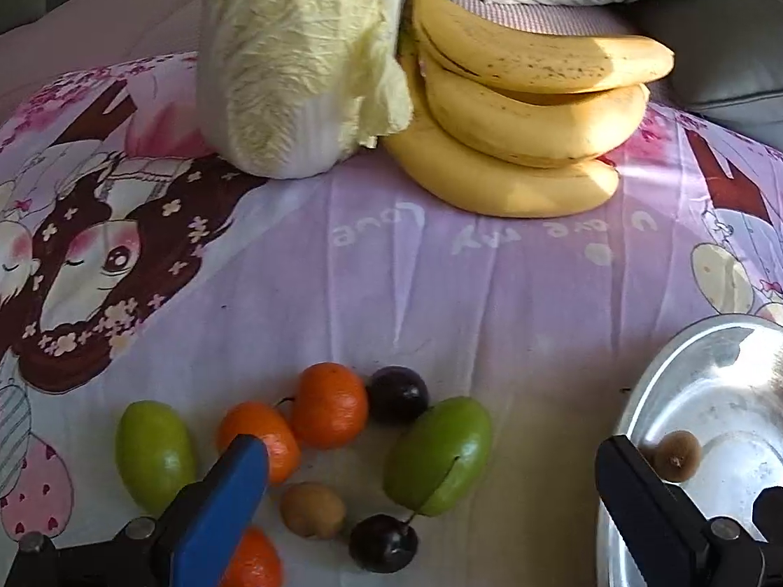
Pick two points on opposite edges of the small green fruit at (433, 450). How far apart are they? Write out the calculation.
Real span ≈ 3.4 cm
Endpoints: (409, 429), (473, 484)
Span in pixels = √((473 − 409)² + (484 − 429)²) = 84 px
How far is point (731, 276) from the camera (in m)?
0.247
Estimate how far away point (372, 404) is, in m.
0.181
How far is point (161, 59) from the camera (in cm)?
34.2
